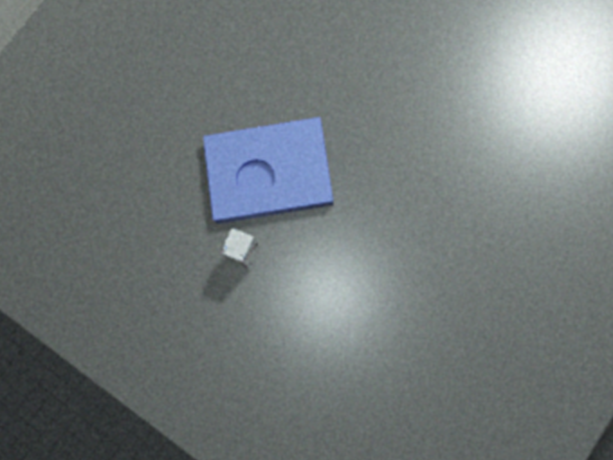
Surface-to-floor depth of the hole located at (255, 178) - 0.9 cm
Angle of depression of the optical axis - 76°
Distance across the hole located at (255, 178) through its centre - 4.2 cm
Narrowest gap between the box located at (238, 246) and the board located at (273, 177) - 2.1 cm
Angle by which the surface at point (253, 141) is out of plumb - 90°
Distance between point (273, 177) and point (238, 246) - 9.7 cm
